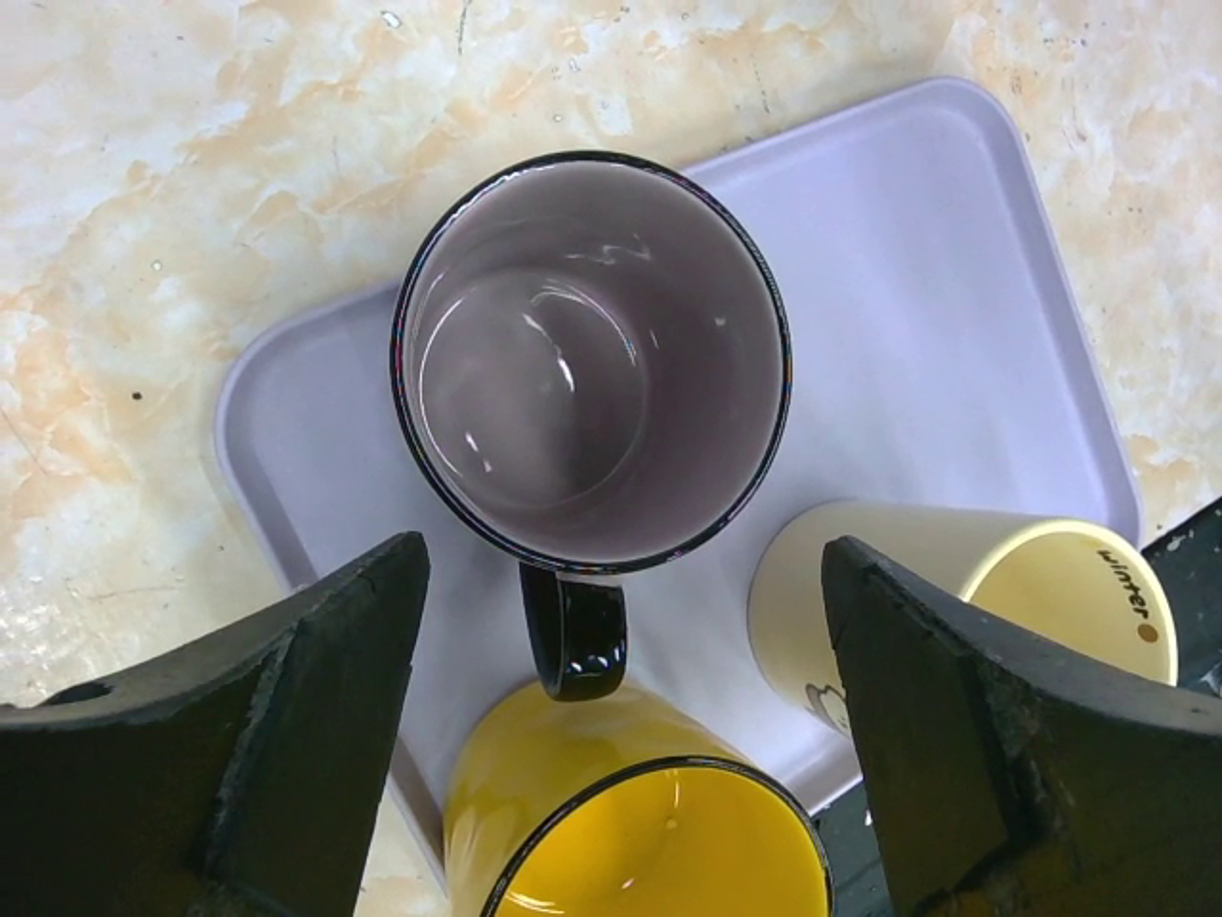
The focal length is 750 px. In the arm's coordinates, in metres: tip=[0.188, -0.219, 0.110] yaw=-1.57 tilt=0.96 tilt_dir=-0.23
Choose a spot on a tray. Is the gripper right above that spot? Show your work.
Tray: pixel (936, 287)
Going straight down, the gripper lands at: (612, 553)
Offset right in the picture ≈ 0.156 m
Offset up in the picture ≈ 0.093 m
Picture right, in the arm's axes = (cos(yaw), sin(yaw)) = (cos(-1.57), sin(-1.57)) = (0.001, -1.000)
Picture up, in the arm's axes = (-sin(yaw), cos(yaw)) = (1.000, 0.001)
Move = offset right × picture right + offset up × picture up = 0.156 × (0.001, -1.000) + 0.093 × (1.000, 0.001) = (0.093, -0.156) m
Target = tip + move = (0.188, -0.219) + (0.093, -0.156) = (0.281, -0.375) m
Length of the move = √(0.093² + (-0.156)²) = 0.182 m
Lined up (within 0.02 m)? 0.182 ≥ 0.02, so no
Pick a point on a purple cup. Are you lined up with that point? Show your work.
Purple cup: pixel (594, 365)
Going straight down, the gripper lands at: (612, 553)
Offset right in the picture ≈ 0.016 m, ignoring height (the point only appears left of the landing spot because of the viewpoint)
Offset up in the picture ≈ 0.053 m
Picture right, in the arm's axes = (cos(yaw), sin(yaw)) = (cos(-1.57), sin(-1.57)) = (0.001, -1.000)
Picture up, in the arm's axes = (-sin(yaw), cos(yaw)) = (1.000, 0.001)
Move = offset right × picture right + offset up × picture up = 0.016 × (0.001, -1.000) + 0.053 × (1.000, 0.001) = (0.053, -0.016) m
Target = tip + move = (0.188, -0.219) + (0.053, -0.016) = (0.241, -0.235) m
Length of the move = √(0.053² + (-0.016)²) = 0.055 m
Lined up (within 0.02 m)? 0.055 ≥ 0.02, so no
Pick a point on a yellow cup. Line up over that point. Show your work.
Yellow cup: pixel (631, 824)
Going straight down, the gripper lands at: (612, 553)
Offset right in the picture ≈ 0.029 m
Offset up in the picture ≈ -0.094 m
Picture right, in the arm's axes = (cos(yaw), sin(yaw)) = (cos(-1.57), sin(-1.57)) = (0.001, -1.000)
Picture up, in the arm's axes = (-sin(yaw), cos(yaw)) = (1.000, 0.001)
Move = offset right × picture right + offset up × picture up = 0.029 × (0.001, -1.000) + (-0.094) × (1.000, 0.001) = (-0.094, -0.029) m
Target = tip + move = (0.188, -0.219) + (-0.094, -0.029) = (0.094, -0.248) m
Length of the move = √((-0.094)² + (-0.029)²) = 0.098 m
Lined up already (within 0.02 m)? 0.098 ≥ 0.02, so no
